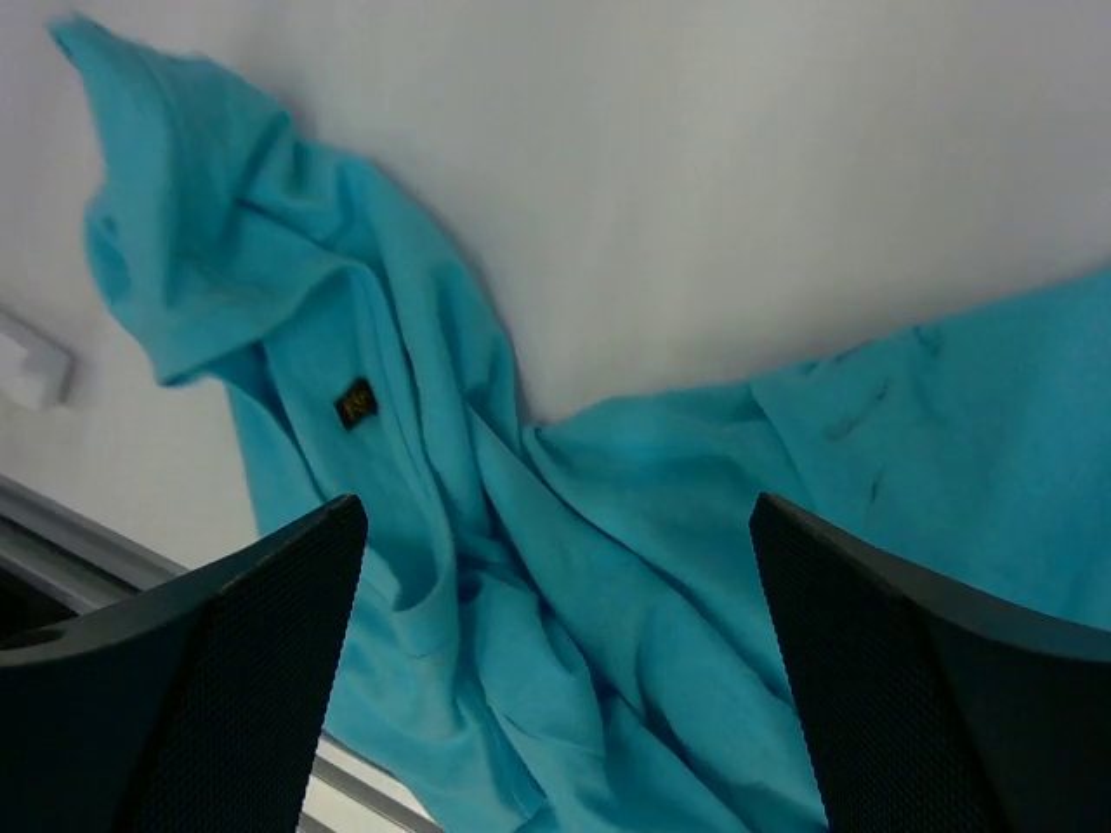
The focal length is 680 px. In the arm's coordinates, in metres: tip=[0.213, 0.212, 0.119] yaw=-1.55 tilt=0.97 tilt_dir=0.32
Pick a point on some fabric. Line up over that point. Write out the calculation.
Fabric: pixel (561, 663)
Where the gripper would land: (656, 491)
Error right in the image ≈ -0.022 m
Error up in the image ≈ -0.051 m
Image right, in the arm's axes = (cos(yaw), sin(yaw)) = (cos(-1.55), sin(-1.55)) = (0.021, -1.000)
Image up, in the arm's axes = (-sin(yaw), cos(yaw)) = (1.000, 0.021)
Move = error right × image right + error up × image up = -0.022 × (0.021, -1.000) + (-0.051) × (1.000, 0.021) = (-0.051, 0.021) m
New position = tip + move = (0.213, 0.212) + (-0.051, 0.021) = (0.162, 0.233) m
Distance to move = √((-0.051)² + 0.021²) = 0.055 m
Lined up before the move (within 0.02 m)? 0.055 ≥ 0.02, so no
